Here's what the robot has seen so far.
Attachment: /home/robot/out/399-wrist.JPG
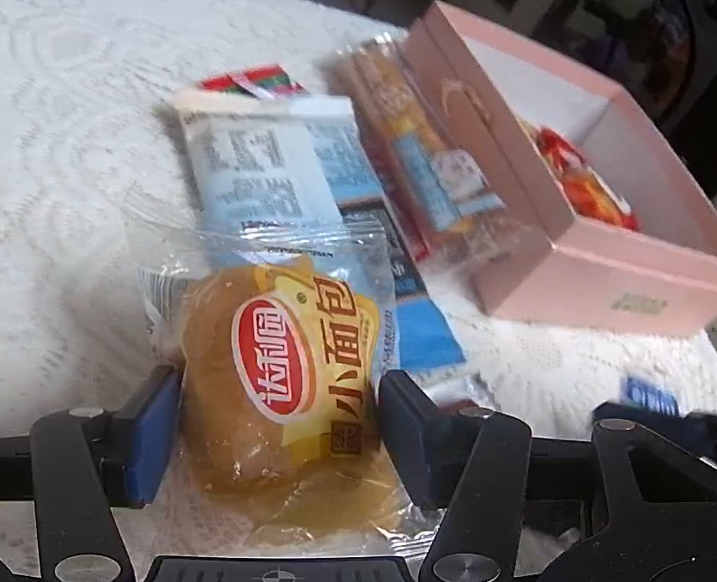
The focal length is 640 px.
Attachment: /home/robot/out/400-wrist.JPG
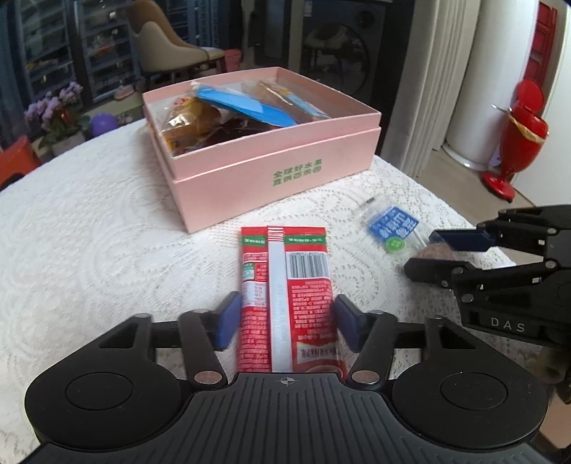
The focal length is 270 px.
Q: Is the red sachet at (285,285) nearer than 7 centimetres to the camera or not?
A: Nope
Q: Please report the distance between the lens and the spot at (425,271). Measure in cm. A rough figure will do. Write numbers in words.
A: Seventeen centimetres
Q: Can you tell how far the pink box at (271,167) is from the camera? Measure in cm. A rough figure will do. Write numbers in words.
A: Twenty centimetres
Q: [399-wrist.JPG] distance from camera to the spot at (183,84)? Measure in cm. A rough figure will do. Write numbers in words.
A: Thirty centimetres
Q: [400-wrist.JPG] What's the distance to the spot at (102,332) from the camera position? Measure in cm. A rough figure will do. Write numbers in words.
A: Fourteen centimetres
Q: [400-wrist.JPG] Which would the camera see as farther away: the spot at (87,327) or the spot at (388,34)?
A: The spot at (388,34)
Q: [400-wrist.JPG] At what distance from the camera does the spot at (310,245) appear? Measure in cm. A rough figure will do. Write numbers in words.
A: Nineteen centimetres
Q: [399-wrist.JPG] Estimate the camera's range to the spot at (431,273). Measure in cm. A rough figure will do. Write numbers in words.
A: Thirty centimetres
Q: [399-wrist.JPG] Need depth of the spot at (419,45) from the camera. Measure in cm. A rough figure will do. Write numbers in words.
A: Thirty-eight centimetres
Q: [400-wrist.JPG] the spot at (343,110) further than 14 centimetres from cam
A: Yep
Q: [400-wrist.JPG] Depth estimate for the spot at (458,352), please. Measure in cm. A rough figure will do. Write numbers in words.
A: Six centimetres
